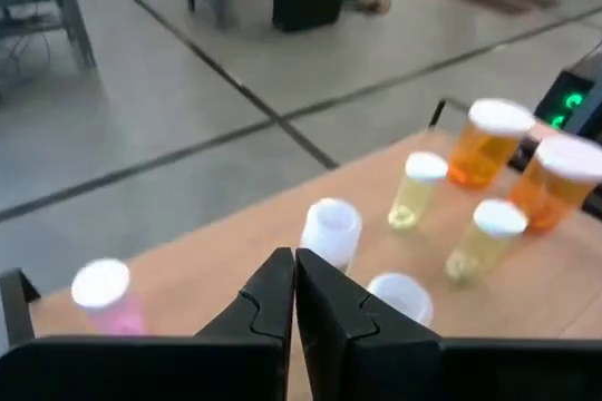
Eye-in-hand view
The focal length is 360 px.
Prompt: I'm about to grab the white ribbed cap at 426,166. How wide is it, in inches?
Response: About 1.1 inches.

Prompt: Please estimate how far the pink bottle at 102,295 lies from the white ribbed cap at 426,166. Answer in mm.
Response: About 208 millimetres, straight-line.

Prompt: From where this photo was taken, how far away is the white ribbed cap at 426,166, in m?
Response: Roughly 0.240 metres from the viewpoint.

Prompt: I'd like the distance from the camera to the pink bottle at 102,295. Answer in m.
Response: Around 0.164 metres.

